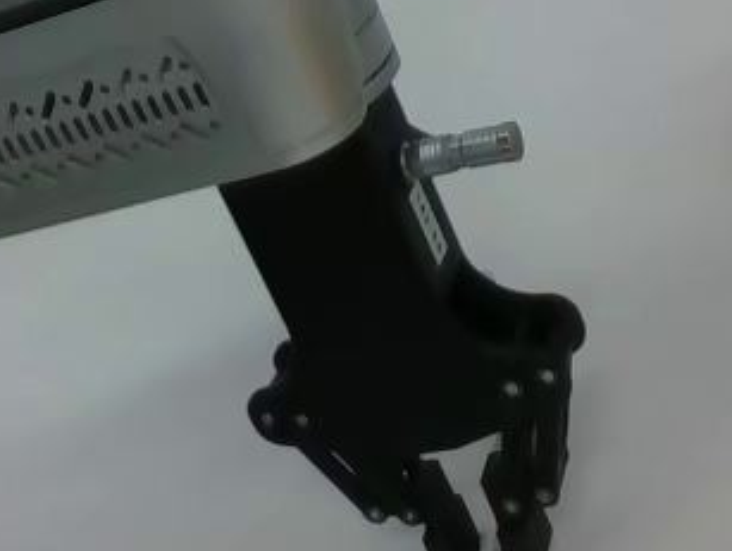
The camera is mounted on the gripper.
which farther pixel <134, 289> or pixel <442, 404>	pixel <134, 289>
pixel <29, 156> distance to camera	29 cm
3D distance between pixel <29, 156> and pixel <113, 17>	4 cm
